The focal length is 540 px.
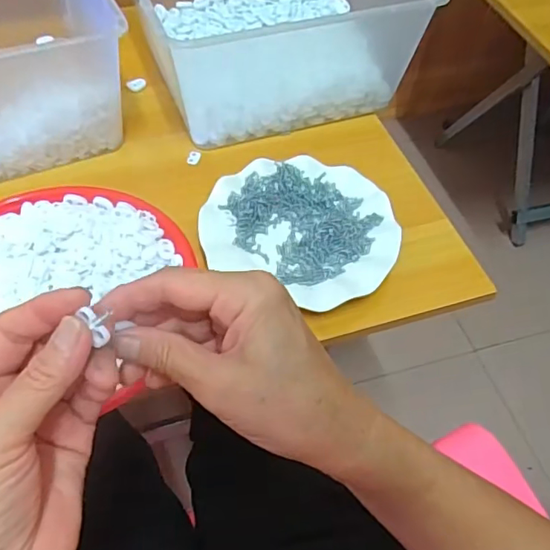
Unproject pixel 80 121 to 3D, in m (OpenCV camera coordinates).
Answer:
(-0.191, -0.151, 0.531)

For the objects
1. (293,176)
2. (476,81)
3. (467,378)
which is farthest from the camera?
(476,81)

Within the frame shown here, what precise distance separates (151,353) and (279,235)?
28.0 cm

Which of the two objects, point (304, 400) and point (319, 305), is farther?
point (319, 305)

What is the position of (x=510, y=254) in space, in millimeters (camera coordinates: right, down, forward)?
(497, -43, 1140)

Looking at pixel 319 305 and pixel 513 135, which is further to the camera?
pixel 513 135

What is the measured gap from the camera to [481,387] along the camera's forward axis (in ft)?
3.181

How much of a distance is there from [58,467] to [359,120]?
50.6cm

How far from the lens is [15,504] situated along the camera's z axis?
0.206 m

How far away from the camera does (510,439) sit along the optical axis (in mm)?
911

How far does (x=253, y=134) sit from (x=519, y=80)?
691mm

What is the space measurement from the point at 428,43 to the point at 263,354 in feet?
4.076

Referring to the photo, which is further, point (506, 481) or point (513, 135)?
point (513, 135)

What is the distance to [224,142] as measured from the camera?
0.584 m

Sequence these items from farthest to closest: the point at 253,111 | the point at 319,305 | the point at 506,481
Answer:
the point at 253,111 → the point at 319,305 → the point at 506,481

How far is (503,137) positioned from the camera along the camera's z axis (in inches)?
43.22

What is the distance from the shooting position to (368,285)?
0.463m

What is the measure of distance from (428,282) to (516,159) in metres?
0.723

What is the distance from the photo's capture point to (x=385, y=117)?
1347 mm

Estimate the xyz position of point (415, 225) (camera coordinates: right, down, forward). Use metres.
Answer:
(0.137, -0.048, 0.526)

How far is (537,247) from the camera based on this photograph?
1252mm

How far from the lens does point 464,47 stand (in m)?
1.234

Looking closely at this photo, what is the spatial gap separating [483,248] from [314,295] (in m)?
0.861
